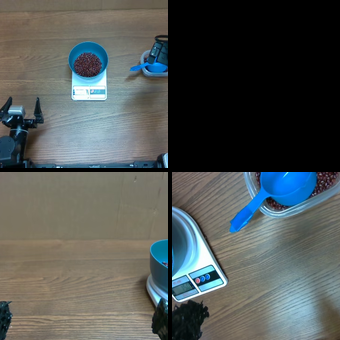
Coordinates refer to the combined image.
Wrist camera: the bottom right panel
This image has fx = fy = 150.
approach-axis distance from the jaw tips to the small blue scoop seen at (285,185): 19 cm
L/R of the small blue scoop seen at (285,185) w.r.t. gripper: right
